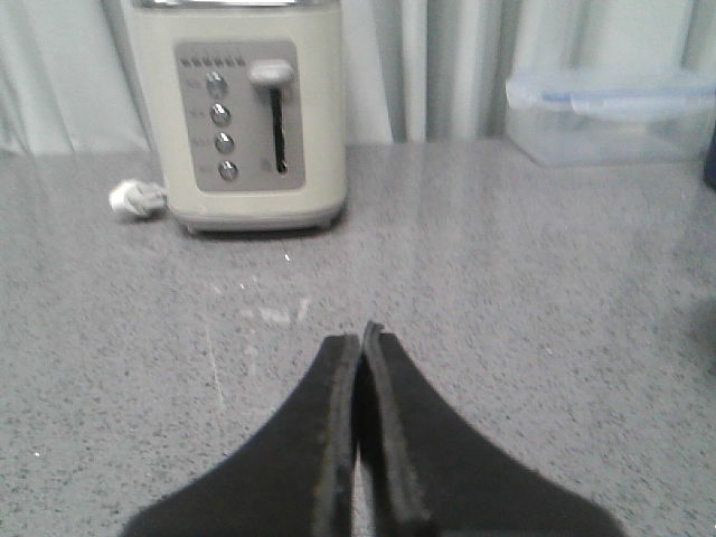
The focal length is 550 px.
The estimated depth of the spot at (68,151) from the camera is 66.3 centimeters.
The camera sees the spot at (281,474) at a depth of 6.7 centimeters.
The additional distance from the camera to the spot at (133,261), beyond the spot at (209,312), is 6.4 centimeters.
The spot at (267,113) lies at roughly 39.7 centimeters from the camera.
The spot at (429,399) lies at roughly 9.0 centimeters from the camera.
